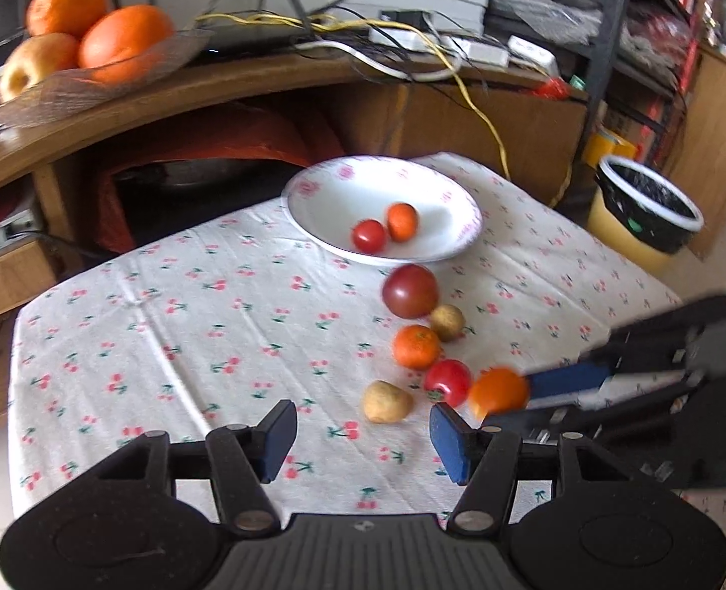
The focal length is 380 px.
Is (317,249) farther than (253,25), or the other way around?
(253,25)

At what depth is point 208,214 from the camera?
40.8 centimetres

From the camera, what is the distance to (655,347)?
0.140 metres

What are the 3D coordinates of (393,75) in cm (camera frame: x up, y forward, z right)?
(24.2, 36.0, 3.3)

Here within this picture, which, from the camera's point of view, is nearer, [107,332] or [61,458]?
[61,458]

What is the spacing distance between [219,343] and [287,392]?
6.1cm

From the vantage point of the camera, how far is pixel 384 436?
0.204 m

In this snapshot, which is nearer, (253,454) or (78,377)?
(253,454)

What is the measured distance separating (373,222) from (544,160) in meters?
0.481

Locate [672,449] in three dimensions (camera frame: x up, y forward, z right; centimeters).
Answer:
(-4.6, 7.9, 9.7)

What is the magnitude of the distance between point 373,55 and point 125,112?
0.900 feet

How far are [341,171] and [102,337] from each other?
0.286 m

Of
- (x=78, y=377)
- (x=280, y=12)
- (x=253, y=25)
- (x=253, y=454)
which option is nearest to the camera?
(x=253, y=454)

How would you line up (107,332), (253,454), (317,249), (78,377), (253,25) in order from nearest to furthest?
1. (253,454)
2. (78,377)
3. (107,332)
4. (317,249)
5. (253,25)

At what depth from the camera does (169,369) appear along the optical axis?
0.717ft

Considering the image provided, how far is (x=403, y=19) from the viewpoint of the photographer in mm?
507

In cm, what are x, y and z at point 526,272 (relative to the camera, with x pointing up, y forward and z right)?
(2.3, 33.3, 15.5)

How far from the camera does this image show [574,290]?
12.63 inches

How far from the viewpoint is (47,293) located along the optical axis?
24.6 cm

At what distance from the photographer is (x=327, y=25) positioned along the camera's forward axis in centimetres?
43.4

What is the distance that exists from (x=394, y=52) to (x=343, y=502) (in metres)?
0.457

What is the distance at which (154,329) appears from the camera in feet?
0.786

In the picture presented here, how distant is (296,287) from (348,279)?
0.141ft
